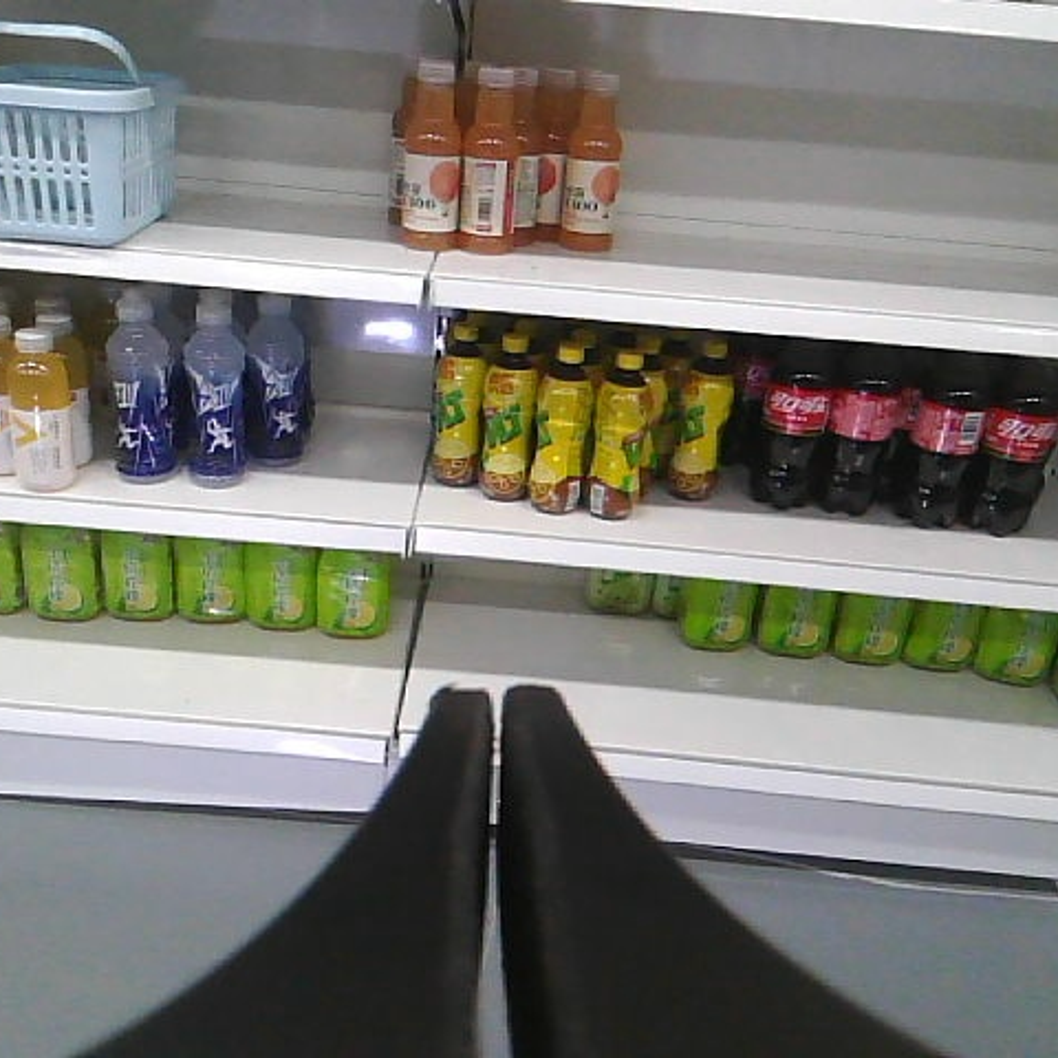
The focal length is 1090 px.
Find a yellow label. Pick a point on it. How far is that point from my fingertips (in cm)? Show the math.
Where the fingertips would meet: at (490, 767), depth ≈ 12.0 cm
Yellow label: at (708, 391), depth ≈ 124.0 cm
Ahead = object depth - fingertip depth = 124.0 - 12.0 = 112.0 cm
Right of the fingertips ≈ 24.9 cm
Down from the fingertips ≈ -15.0 cm
Distance = √(ahead² + right² + down²) = √(112.0² + 24.9² + (-15.0)²) = 115.7 cm
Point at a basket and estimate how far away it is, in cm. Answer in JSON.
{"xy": [67, 148], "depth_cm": 102.5}
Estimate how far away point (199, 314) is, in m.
1.235
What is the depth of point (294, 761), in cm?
128.6
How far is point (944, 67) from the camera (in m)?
1.306
